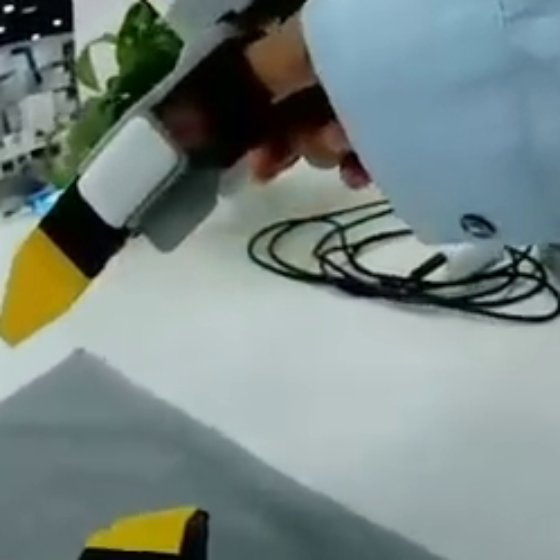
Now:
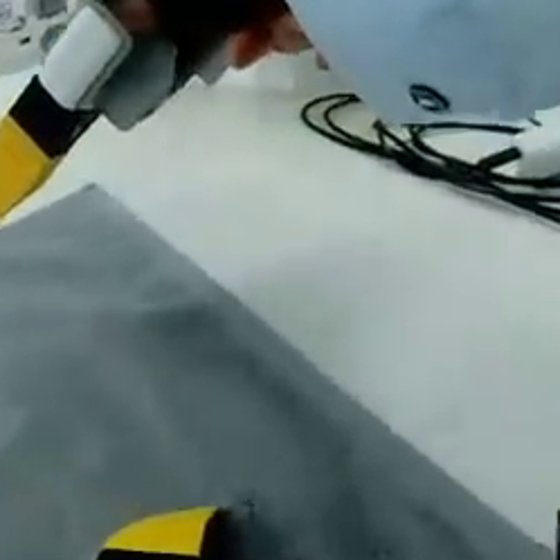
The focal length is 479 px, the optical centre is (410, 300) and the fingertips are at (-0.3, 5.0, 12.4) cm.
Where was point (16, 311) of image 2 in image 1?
[40, 473]
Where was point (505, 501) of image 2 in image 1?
out of view
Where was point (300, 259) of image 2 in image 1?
[275, 398]
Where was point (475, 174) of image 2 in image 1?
[409, 286]
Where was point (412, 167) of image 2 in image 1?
[353, 290]
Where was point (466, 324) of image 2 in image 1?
[422, 428]
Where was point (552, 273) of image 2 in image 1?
[490, 361]
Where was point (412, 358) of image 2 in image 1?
[381, 464]
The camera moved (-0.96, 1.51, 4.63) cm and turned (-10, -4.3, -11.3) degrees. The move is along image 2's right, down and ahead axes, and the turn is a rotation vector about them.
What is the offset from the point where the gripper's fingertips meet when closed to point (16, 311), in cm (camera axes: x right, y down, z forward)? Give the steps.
Same point in image 1: (40, 473)
Lens distortion: too large to triangulate
Depth by eye ≈ 17.3 cm
Right of the camera ≈ -19.0 cm
Down from the camera ≈ 0.5 cm
From the fingertips = (right, down, depth) − fingertips = (-19.0, 0.5, 17.3) − (-0.3, 5.0, 12.4) = (-18.7, -4.5, 4.9) cm
Would closing now pinch that exact spot? no
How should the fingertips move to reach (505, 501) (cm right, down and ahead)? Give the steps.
Same point in image 1: out of view, so can't triangulate
Depth by eye ≈ 14.7 cm
Right of the camera ≈ 3.2 cm
Down from the camera ≈ 6.7 cm
From the fingertips = (right, down, depth) − fingertips = (3.2, 6.7, 14.7) − (-0.3, 5.0, 12.4) = (3.5, 1.7, 2.3) cm
Would closing now pinch that exact spot? no
